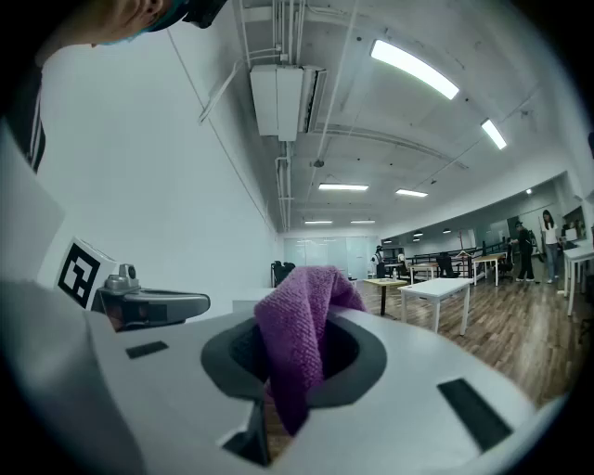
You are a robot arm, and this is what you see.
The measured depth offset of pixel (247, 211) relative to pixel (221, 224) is 76cm.
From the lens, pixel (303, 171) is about 361cm away.
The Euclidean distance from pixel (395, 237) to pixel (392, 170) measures 273cm.
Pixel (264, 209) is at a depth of 314cm.
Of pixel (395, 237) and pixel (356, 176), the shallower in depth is pixel (356, 176).
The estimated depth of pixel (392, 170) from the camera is 336cm.
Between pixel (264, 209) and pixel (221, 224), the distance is 210cm.
